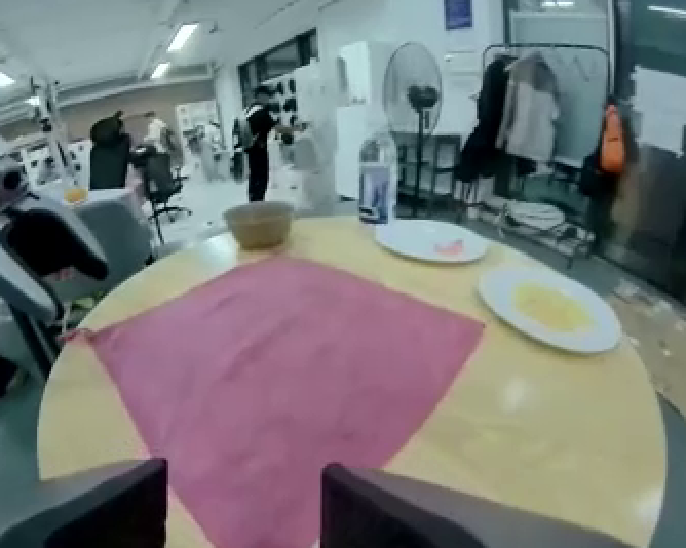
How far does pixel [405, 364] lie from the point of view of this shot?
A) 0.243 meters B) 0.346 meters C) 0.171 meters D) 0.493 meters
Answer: A
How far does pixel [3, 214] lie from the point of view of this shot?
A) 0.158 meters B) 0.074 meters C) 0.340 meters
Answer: A
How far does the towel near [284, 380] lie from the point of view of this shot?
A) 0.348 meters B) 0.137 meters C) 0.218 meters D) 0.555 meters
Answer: C
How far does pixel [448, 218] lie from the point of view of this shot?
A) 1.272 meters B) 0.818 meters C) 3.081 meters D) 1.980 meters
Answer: C
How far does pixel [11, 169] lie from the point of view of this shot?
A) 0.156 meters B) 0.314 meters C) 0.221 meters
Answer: A
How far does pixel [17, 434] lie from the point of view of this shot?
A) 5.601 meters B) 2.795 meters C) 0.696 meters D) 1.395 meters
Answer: C
